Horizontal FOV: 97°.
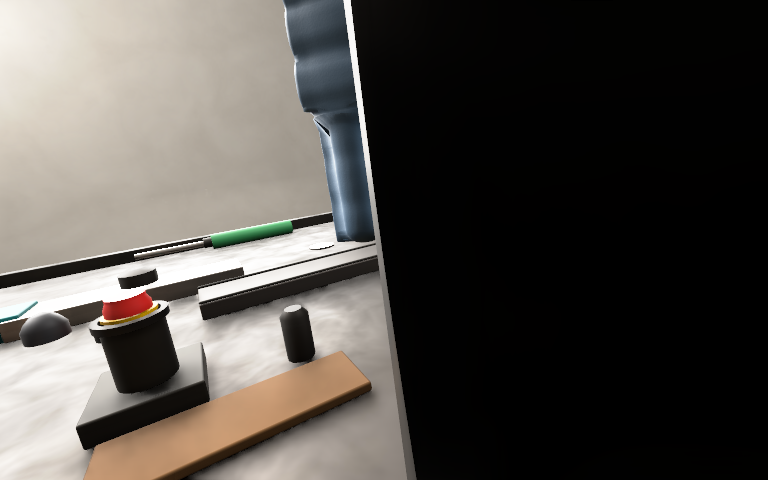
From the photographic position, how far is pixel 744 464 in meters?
0.17

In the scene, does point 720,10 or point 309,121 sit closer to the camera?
point 720,10

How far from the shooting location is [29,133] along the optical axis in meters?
1.89

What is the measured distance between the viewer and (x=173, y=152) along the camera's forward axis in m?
2.23

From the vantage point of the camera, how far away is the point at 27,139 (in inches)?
74.54

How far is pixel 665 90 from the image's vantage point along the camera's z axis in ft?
0.49

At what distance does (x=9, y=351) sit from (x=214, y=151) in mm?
2174

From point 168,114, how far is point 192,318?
2257mm

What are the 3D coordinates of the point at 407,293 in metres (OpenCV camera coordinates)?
(0.004, 0.010, 0.063)

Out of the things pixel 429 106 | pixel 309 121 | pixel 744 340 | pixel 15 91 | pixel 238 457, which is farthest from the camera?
pixel 309 121

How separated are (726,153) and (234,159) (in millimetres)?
2608

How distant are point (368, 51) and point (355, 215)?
0.14 metres

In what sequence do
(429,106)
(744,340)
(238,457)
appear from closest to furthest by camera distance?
(429,106) < (744,340) < (238,457)

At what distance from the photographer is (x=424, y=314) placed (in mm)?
77

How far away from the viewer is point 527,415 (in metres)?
0.16

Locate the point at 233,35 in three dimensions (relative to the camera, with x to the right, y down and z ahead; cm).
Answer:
(-101.0, -137.2, 230.5)

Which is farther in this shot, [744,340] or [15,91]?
[15,91]

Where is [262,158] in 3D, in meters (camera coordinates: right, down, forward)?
(-0.883, -0.593, 2.497)

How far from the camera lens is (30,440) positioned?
0.836ft

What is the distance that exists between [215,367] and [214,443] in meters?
0.12

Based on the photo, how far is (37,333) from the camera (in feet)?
0.78

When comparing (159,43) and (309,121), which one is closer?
(159,43)

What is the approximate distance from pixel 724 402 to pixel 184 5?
9.486 feet
